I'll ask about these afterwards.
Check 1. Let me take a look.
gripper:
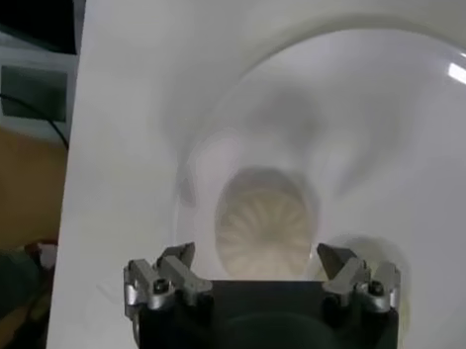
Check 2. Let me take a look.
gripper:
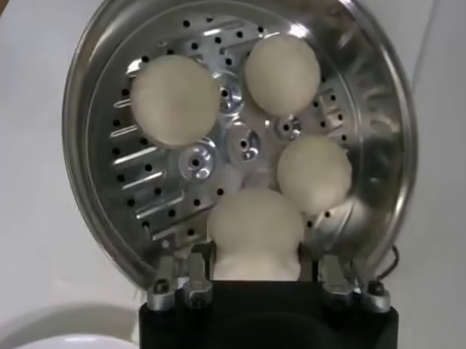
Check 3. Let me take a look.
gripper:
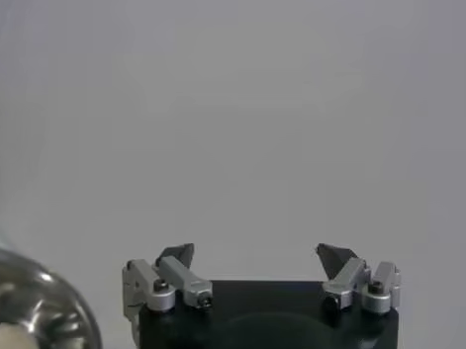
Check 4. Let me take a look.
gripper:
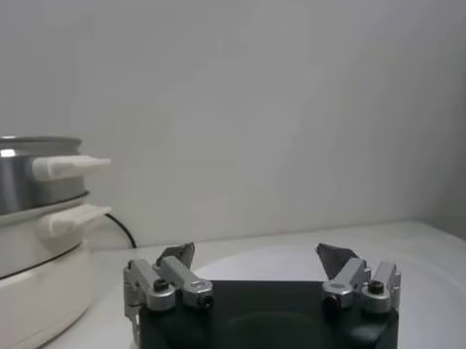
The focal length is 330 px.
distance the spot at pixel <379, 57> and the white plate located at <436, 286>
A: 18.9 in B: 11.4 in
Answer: A
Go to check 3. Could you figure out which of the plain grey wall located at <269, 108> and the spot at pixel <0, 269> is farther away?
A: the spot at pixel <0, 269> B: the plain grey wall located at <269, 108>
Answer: B
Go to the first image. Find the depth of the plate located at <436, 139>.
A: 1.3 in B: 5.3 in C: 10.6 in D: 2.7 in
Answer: C
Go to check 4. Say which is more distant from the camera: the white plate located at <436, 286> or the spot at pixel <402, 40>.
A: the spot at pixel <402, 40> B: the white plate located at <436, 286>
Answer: A
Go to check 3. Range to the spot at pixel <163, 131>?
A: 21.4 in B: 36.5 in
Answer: A
